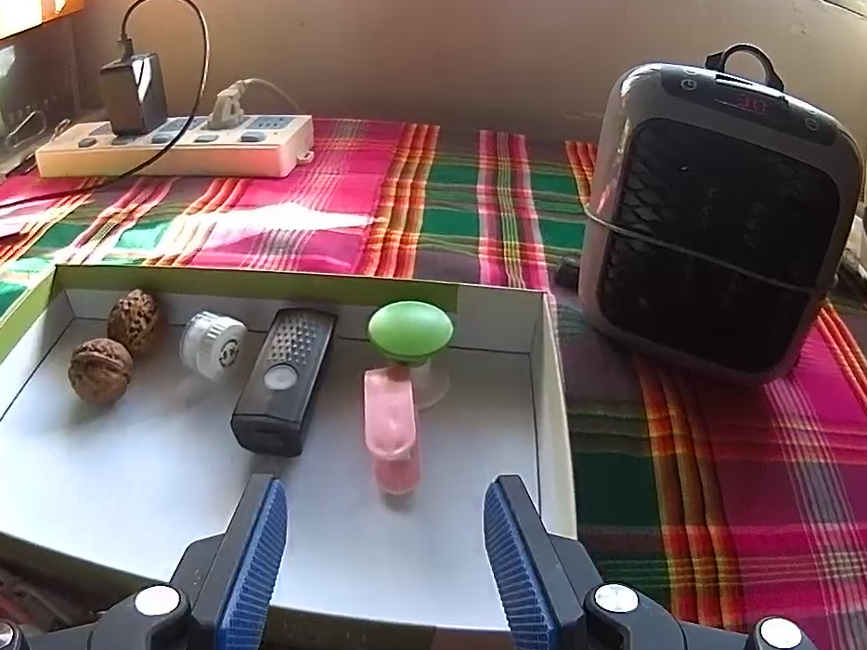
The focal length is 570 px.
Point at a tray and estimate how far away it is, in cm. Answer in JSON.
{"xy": [555, 411], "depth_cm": 19.1}
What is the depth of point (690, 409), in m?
0.226
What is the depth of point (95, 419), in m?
0.223
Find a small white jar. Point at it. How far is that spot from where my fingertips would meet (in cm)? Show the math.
Where the fingertips would meet: pixel (385, 503), depth ≈ 12.9 cm
Small white jar: pixel (213, 344), depth ≈ 22.3 cm
Ahead = object depth - fingertip depth = 22.3 - 12.9 = 9.4 cm
Right of the fingertips ≈ -6.9 cm
Down from the fingertips ≈ -3.7 cm
Total distance = √(ahead² + right² + down²) = √(9.4² + (-6.9)² + (-3.7)²) = 12.2 cm
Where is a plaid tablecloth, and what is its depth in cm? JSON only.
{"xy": [802, 484], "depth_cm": 19.1}
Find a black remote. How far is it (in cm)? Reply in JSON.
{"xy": [285, 395], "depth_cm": 20.5}
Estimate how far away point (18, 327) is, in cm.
22.9
